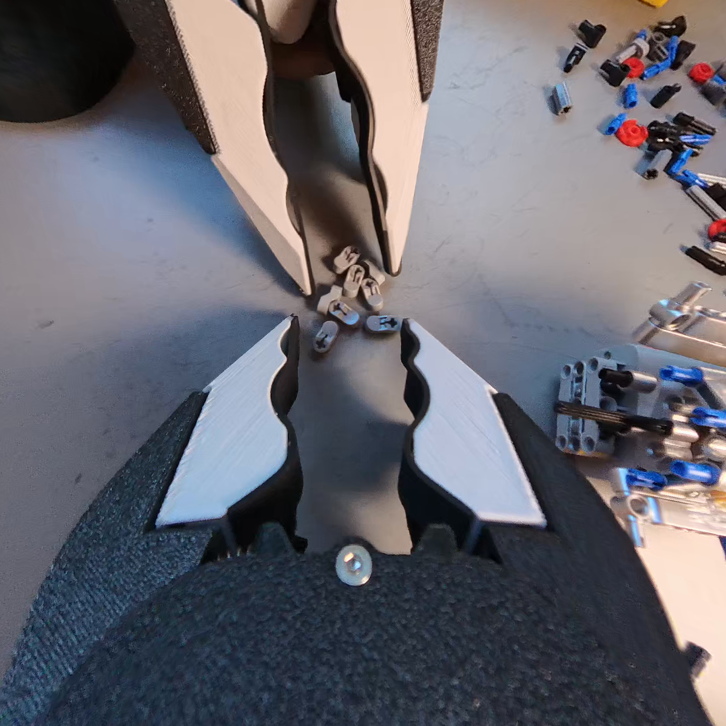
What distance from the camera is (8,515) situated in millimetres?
130

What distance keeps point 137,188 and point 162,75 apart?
0.281ft

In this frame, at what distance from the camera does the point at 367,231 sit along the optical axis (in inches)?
6.59

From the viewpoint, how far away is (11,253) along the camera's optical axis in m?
0.151

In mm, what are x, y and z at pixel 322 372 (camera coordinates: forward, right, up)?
(152, -19, -4)

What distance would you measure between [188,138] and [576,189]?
8.43 inches

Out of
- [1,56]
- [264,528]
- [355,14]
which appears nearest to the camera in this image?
[264,528]

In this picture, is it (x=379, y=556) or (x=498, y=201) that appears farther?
(x=498, y=201)

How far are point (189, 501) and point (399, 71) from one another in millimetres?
143

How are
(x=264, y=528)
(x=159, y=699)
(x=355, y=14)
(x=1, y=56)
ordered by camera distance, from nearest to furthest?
(x=159, y=699)
(x=264, y=528)
(x=355, y=14)
(x=1, y=56)

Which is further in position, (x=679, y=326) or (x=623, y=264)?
(x=623, y=264)

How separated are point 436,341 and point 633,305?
0.125m

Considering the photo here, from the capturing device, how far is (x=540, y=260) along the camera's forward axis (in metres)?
0.171

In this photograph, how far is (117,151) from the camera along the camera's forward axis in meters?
0.166

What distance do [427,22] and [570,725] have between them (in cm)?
16.6

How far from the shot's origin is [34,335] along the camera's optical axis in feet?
0.475

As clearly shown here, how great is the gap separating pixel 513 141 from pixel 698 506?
7.41 inches

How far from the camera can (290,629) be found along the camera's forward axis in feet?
0.149

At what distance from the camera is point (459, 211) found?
0.568 ft

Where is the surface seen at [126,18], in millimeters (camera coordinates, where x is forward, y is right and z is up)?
(89, -68, 99)

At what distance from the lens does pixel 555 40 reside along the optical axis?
0.656ft

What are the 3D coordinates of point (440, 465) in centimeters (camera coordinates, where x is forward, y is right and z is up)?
(7.4, 1.7, -2.3)

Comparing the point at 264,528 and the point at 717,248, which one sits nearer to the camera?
the point at 264,528
